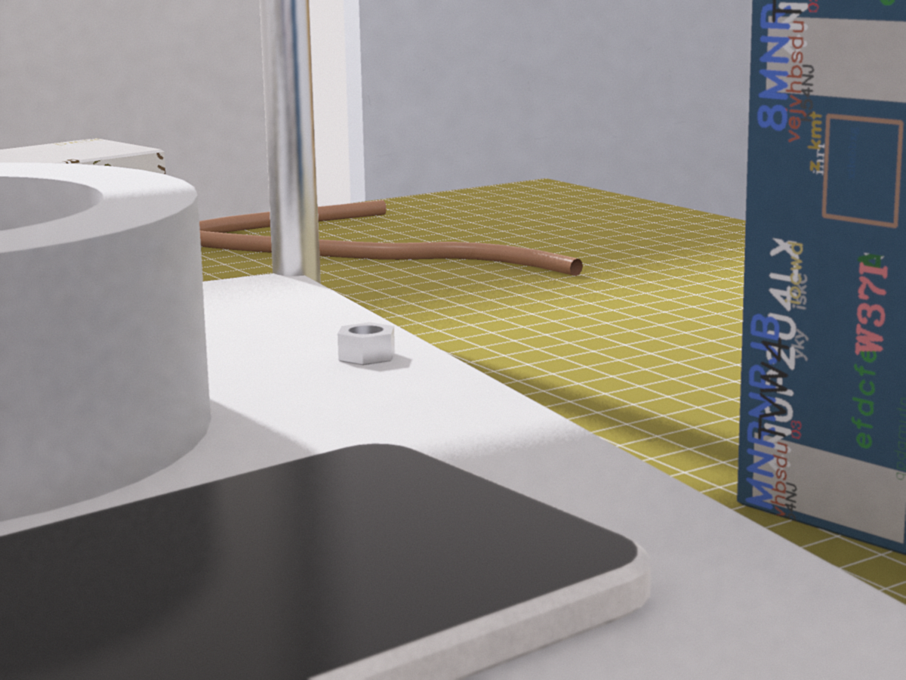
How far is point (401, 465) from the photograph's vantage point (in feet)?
0.92

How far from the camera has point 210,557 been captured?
0.794 ft

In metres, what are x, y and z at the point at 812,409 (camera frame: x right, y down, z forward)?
(0.069, 0.013, 0.303)

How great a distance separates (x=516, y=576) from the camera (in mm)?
233

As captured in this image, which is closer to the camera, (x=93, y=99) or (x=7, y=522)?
(x=7, y=522)

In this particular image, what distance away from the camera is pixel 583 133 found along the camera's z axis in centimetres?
171.6

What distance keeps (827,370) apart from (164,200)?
134 millimetres

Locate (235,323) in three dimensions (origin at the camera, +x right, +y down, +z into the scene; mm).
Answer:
(-57, -4, 415)

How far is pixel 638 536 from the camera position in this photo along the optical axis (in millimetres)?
269

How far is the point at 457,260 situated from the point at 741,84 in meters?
1.34

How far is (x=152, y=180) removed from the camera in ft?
1.12

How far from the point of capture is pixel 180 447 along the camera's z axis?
1.022 feet

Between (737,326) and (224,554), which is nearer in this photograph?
(224,554)

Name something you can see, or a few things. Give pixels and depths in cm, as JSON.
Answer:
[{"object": "nut", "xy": [366, 343], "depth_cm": 37.3}]

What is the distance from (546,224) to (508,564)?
384 mm

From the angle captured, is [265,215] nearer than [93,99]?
Yes

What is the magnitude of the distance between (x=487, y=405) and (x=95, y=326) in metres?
0.09

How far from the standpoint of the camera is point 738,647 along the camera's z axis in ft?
0.75
